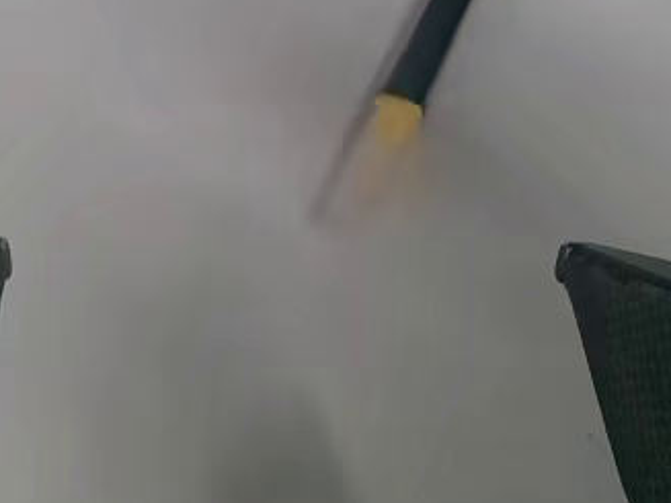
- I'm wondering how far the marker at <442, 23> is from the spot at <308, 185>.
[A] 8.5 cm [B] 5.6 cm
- B
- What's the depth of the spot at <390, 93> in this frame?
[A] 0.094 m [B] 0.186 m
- B
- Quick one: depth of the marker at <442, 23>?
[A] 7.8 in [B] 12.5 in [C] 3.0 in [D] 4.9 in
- A
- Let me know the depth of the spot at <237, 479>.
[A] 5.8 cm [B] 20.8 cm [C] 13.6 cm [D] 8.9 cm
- C
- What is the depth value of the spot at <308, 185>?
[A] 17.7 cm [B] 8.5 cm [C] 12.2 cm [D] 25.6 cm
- A
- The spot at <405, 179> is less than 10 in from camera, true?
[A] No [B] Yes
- B
